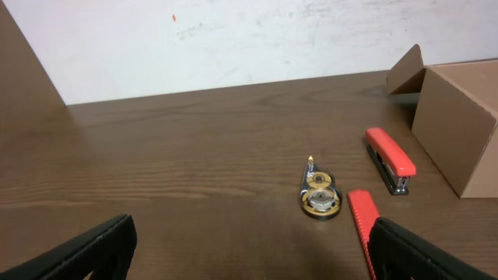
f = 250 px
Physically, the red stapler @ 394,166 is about 8.9 centimeters in length.
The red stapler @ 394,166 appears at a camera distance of 26.9 centimeters.
